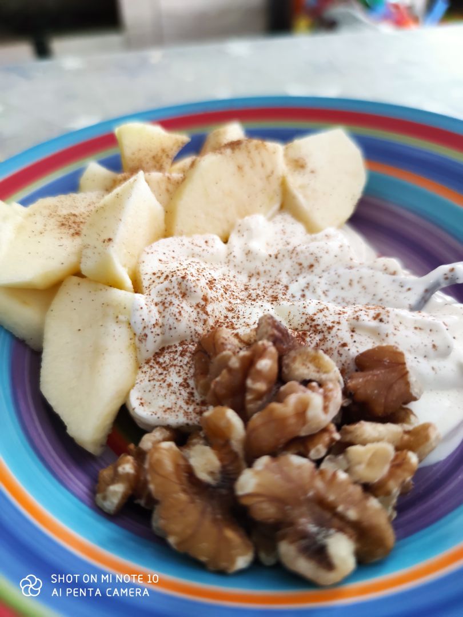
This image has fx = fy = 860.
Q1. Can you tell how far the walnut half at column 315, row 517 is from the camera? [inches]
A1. It's roughly 7.3 inches from the lens.

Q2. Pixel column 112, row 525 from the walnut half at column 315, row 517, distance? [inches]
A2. Looks like 1.9 inches.

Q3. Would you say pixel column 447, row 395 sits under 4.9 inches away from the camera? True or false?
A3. False

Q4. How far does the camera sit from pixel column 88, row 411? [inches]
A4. About 8.7 inches from the camera.

